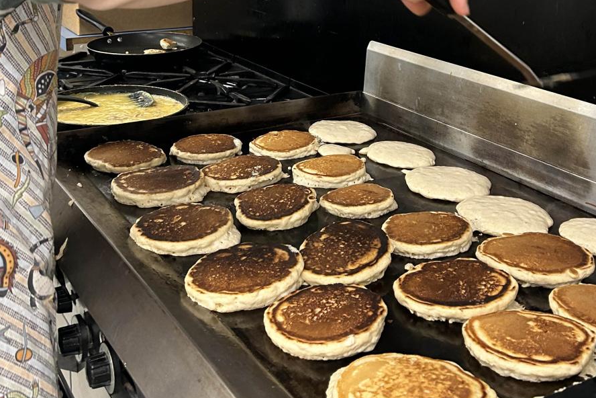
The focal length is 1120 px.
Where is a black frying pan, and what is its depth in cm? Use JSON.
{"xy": [125, 90], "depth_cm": 200.7}
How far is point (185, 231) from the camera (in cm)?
148.2
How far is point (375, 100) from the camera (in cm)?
189.4
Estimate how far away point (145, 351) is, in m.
1.329
